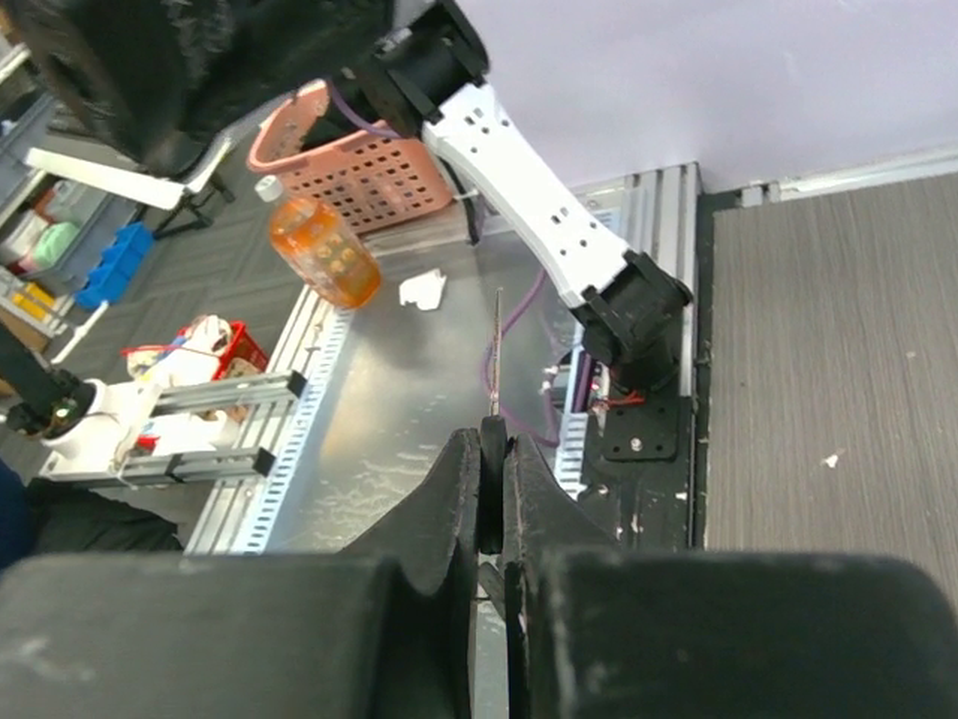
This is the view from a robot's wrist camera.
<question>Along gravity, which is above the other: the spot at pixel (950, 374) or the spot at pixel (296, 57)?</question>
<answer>The spot at pixel (296, 57).</answer>
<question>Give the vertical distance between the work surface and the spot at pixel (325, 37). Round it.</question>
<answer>47 centimeters.</answer>
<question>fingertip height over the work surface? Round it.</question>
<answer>41 centimeters.</answer>
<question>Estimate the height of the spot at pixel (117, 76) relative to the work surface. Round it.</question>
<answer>50 centimeters.</answer>
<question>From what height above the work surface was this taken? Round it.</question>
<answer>53 centimeters.</answer>
